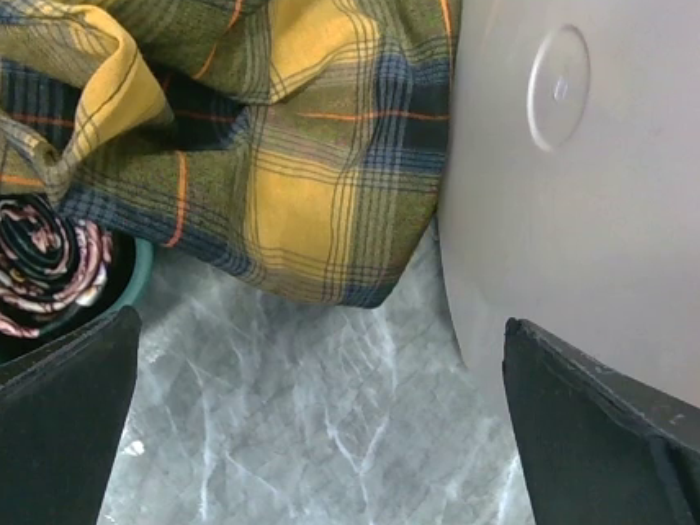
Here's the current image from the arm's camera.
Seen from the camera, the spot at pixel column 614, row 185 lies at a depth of 170 mm.
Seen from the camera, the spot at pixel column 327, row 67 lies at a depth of 266 mm.
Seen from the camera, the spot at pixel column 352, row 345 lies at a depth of 303 mm.
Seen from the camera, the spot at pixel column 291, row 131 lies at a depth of 262 mm.
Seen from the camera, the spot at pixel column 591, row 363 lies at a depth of 113 mm.
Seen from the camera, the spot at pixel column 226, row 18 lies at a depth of 210 mm.
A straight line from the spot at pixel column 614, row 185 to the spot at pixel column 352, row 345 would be 161 mm long.
